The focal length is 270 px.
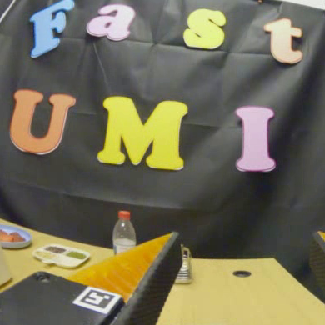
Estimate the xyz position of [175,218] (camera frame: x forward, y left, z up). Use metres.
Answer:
(1.071, -0.039, -0.259)

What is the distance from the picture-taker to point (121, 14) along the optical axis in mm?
1131

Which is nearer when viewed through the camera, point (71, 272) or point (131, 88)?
point (71, 272)

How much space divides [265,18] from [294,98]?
519mm

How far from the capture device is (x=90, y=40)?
113.7 cm

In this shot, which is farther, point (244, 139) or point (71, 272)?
point (244, 139)

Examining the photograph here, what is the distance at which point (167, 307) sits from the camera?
1.764 feet

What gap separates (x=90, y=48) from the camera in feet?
3.725

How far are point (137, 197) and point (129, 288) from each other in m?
0.992

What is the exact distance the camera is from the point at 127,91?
111.7 cm

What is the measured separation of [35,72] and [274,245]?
4.572ft

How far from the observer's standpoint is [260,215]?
1055 millimetres

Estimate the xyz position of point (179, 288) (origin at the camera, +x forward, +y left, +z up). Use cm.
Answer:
(66.1, -1.1, -39.3)

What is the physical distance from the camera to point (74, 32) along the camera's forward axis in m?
1.141

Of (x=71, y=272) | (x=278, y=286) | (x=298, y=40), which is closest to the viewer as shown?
(x=278, y=286)

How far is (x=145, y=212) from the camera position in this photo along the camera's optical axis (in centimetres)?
108.1

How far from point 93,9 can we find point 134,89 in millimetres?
583
